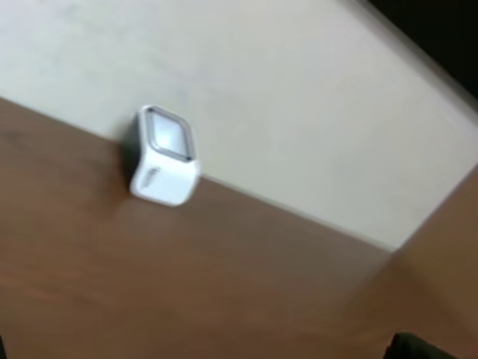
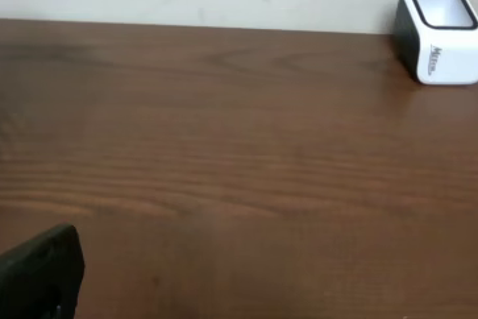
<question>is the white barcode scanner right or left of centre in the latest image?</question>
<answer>Right.</answer>
